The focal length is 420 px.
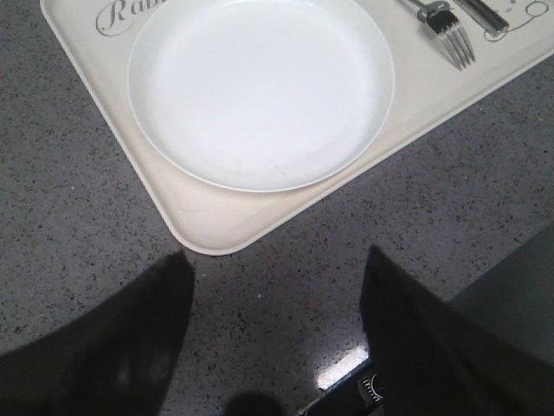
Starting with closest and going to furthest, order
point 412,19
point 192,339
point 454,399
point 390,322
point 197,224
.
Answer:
1. point 454,399
2. point 390,322
3. point 192,339
4. point 197,224
5. point 412,19

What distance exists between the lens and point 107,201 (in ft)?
0.921

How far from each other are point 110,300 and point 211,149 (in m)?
0.210

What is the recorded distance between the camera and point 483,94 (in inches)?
12.36

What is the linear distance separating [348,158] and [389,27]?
12.7 centimetres

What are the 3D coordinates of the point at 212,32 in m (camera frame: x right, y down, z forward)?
(-0.051, -0.121, 0.331)

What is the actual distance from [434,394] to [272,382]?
0.592 ft

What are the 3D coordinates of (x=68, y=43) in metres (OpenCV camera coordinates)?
(-0.158, -0.109, 0.323)

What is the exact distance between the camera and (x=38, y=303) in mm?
255

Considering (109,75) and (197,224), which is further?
(109,75)

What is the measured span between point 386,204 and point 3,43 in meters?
0.311

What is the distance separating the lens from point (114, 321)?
0.079 m

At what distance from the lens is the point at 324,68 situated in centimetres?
32.0

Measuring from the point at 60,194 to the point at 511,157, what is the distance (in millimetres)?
308

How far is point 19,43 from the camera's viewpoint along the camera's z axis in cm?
32.8

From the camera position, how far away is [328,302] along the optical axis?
10.16 inches

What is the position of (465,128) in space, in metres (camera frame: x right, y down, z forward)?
(0.134, -0.043, 0.306)

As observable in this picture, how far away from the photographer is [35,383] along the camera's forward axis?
62 millimetres

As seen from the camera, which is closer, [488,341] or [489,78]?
[488,341]

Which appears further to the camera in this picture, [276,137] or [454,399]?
[276,137]

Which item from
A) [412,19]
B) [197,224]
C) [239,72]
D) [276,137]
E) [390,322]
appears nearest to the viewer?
[390,322]

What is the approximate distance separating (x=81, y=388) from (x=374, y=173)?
247 millimetres

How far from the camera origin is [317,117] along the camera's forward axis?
0.304 meters
